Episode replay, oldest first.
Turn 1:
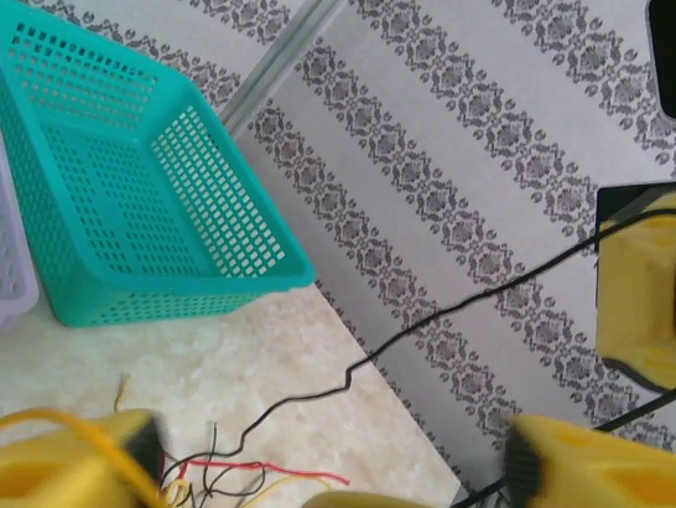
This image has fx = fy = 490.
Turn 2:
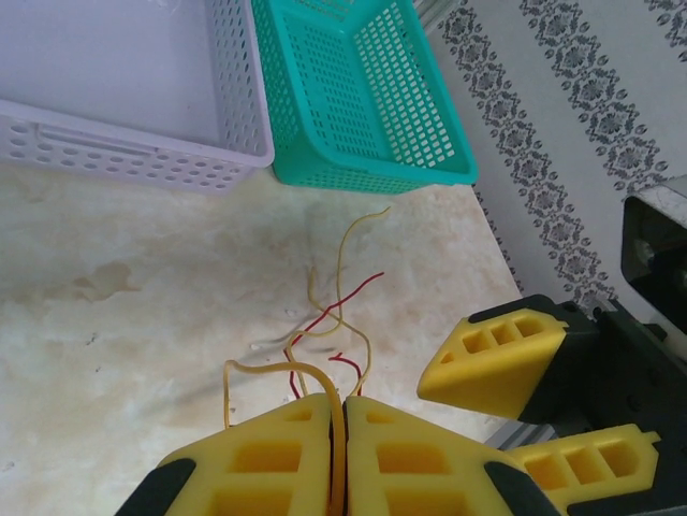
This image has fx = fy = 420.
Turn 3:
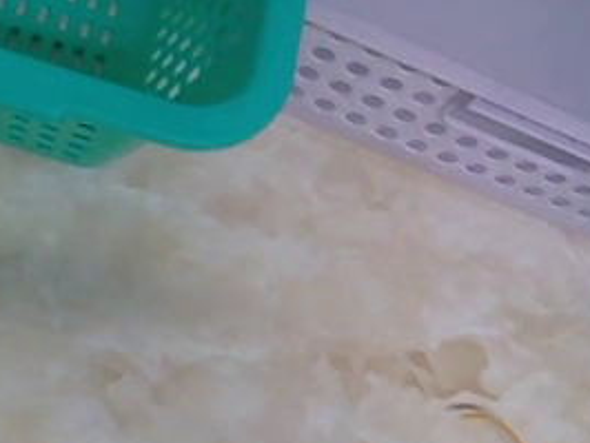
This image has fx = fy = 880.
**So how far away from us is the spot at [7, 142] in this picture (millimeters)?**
Measured from the camera, the spot at [7, 142] is 322 millimeters away.

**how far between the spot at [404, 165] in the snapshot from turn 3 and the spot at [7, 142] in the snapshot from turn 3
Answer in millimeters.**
The spot at [7, 142] in the snapshot from turn 3 lies at a distance from the spot at [404, 165] in the snapshot from turn 3 of about 179 millimeters.

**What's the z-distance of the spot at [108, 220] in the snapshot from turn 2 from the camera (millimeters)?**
The spot at [108, 220] in the snapshot from turn 2 is at a depth of 333 millimeters.

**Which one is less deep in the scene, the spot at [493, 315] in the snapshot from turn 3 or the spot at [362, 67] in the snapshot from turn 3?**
Depth-wise, of the spot at [493, 315] in the snapshot from turn 3 and the spot at [362, 67] in the snapshot from turn 3, the nearer is the spot at [362, 67] in the snapshot from turn 3.

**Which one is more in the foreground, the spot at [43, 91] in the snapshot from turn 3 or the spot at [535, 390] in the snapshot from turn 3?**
When the spot at [43, 91] in the snapshot from turn 3 and the spot at [535, 390] in the snapshot from turn 3 are compared by distance to the camera, the closer is the spot at [43, 91] in the snapshot from turn 3.

